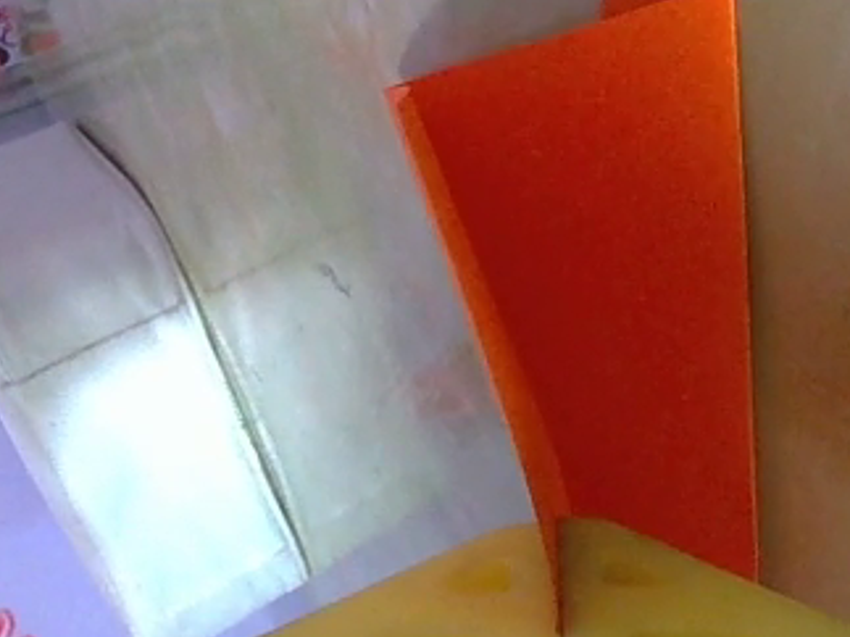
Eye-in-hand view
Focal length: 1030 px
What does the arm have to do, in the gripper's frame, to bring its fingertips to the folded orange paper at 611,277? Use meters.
0.006 to the right, 0.018 up and 0.022 forward
